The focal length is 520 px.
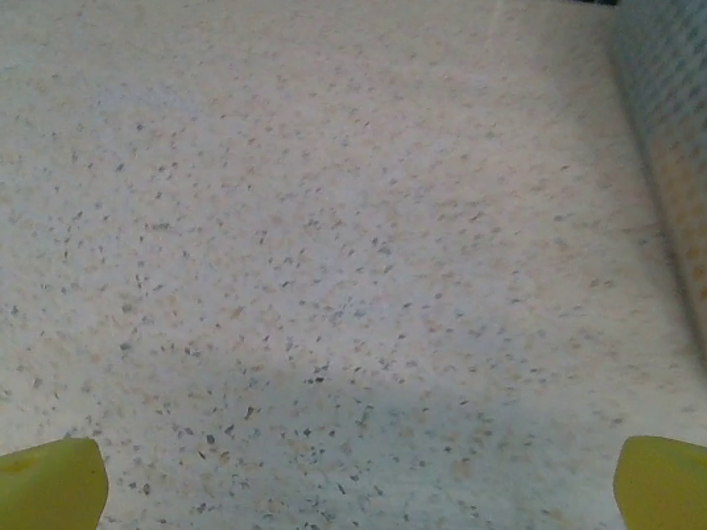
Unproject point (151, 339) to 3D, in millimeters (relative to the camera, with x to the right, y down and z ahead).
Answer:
(-78, 29, 197)

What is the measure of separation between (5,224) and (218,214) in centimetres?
9.2

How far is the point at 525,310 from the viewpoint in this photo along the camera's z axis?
21.7cm

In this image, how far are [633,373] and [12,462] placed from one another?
8.06 inches

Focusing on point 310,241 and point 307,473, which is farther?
point 310,241

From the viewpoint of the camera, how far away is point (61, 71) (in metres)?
0.298

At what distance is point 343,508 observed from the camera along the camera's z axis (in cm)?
16.4

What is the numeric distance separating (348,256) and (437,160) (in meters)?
0.082

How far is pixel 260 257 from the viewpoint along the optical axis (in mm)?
224

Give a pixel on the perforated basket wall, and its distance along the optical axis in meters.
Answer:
(705, 215), 0.204 meters

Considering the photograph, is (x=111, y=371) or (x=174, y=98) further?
(x=174, y=98)

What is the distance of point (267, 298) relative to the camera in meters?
0.212

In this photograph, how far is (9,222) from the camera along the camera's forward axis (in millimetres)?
227

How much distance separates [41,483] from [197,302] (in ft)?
0.441

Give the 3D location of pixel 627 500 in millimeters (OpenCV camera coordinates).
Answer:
(49, 42, 90)

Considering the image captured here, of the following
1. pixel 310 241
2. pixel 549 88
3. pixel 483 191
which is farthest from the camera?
pixel 549 88

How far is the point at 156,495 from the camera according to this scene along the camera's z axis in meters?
0.163

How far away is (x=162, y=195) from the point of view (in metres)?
0.243
